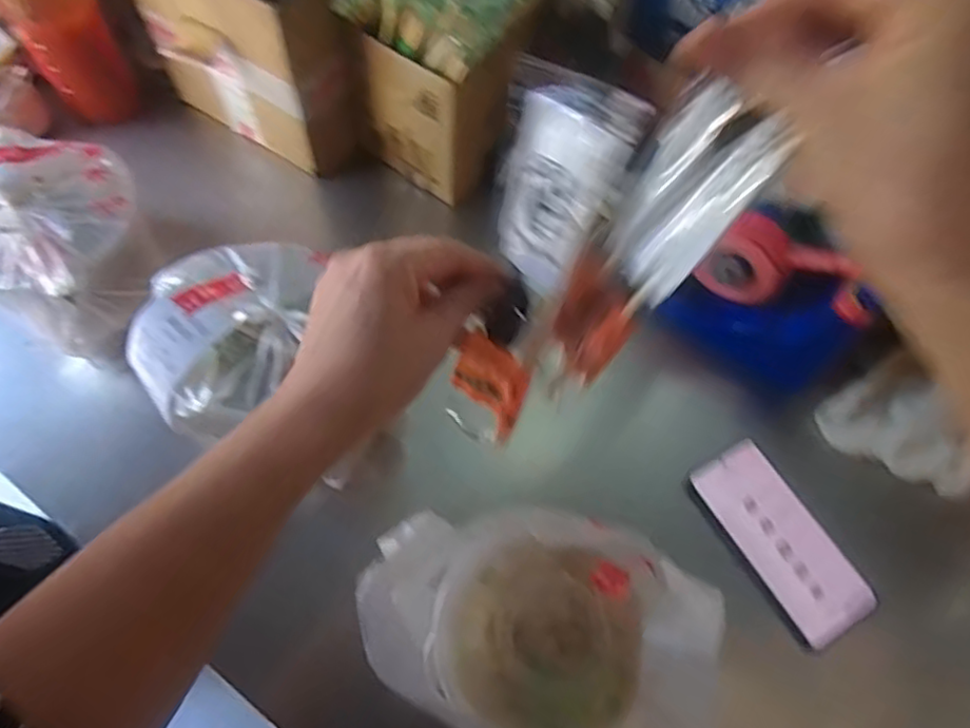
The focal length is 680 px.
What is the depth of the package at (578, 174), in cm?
30.0
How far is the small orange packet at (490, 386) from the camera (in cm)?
39.0
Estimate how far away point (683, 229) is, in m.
0.289
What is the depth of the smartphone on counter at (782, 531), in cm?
55.3
